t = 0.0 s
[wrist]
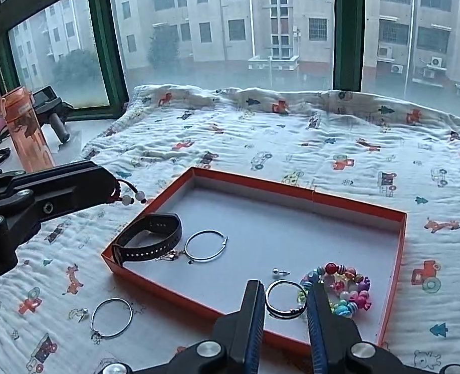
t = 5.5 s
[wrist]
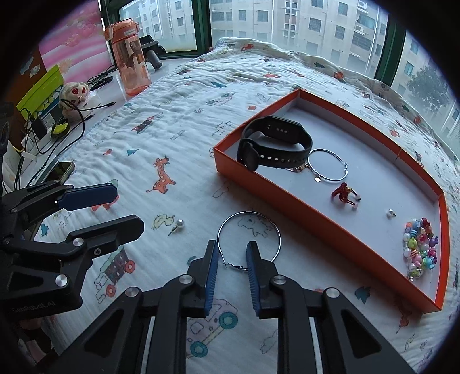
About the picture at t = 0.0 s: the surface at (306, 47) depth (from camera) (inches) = 23.3
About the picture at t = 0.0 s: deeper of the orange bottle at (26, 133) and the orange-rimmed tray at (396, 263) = orange bottle
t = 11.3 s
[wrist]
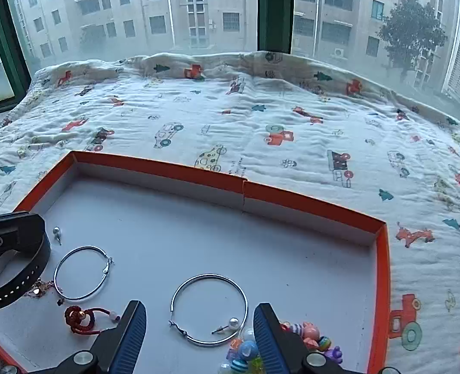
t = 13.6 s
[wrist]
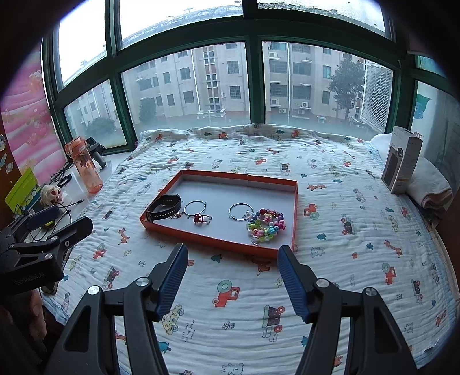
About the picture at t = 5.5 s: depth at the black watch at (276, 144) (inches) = 7.6
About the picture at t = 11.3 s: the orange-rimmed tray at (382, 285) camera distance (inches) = 5.9
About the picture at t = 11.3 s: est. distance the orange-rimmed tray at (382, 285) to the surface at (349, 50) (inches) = 16.9
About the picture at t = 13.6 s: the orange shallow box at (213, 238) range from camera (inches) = 11.2
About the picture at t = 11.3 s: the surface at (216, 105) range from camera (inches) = 14.4
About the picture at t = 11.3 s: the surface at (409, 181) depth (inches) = 10.5
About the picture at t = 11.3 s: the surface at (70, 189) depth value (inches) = 9.6
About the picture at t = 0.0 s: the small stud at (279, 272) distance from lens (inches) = 12.3
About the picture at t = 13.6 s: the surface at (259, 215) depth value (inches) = 13.4
